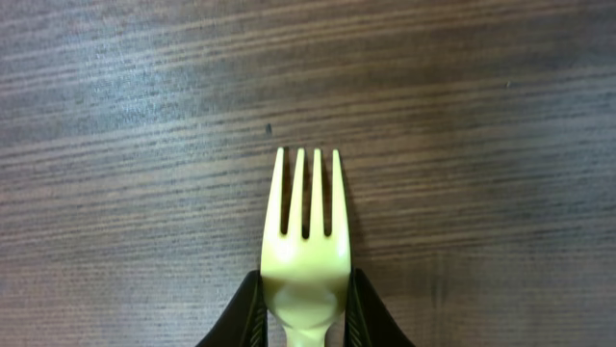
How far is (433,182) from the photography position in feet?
0.301

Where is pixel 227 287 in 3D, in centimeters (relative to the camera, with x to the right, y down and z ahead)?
(-2.6, 3.7, 10.2)

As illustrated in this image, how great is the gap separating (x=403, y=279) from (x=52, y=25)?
12.8cm

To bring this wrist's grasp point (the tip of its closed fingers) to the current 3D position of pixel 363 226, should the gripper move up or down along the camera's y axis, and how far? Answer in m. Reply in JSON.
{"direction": "up", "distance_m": 0.018}

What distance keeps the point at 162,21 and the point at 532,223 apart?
0.122 metres

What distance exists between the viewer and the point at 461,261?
0.096 m

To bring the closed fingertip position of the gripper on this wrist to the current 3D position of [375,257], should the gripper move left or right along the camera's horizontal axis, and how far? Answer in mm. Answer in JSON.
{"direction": "right", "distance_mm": 22}

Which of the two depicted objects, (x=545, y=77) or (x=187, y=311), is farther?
(x=187, y=311)

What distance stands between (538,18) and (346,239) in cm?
7.8

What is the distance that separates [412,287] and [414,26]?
7.7 cm

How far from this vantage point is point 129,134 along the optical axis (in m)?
0.093

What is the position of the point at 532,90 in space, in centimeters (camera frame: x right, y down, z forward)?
(6.2, -2.3, 8.5)

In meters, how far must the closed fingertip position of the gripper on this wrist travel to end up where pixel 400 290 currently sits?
0.031

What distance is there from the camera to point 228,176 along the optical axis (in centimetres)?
9.5

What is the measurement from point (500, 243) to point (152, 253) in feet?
0.358

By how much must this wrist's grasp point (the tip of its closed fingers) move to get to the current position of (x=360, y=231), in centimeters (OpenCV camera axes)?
(1.7, -1.6, 0.1)

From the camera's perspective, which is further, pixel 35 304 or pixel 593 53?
pixel 35 304

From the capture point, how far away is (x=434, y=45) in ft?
0.277

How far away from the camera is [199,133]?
9.2 centimetres

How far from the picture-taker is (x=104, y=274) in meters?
0.103

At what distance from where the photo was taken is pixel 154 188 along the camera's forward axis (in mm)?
96

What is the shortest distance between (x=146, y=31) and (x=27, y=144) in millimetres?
52

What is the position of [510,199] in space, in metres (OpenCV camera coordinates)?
(0.060, 0.007, 0.092)

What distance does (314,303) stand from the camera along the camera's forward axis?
0.297ft

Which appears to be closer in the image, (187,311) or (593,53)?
(593,53)
